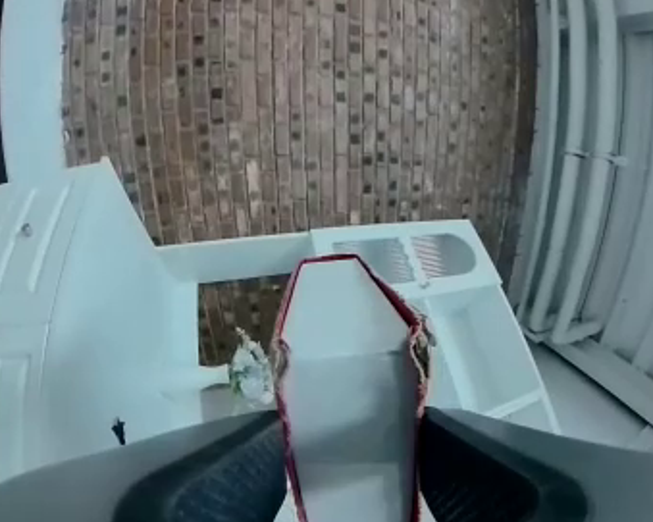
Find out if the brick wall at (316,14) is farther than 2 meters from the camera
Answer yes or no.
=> No.
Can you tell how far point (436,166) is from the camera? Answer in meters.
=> It's about 1.34 meters away.
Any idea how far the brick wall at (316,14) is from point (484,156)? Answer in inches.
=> Roughly 42 inches.
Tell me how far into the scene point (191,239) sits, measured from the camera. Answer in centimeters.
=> Maybe 118 centimeters.
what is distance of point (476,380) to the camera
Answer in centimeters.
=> Around 104 centimeters.
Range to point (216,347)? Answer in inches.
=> Depth: 54 inches.
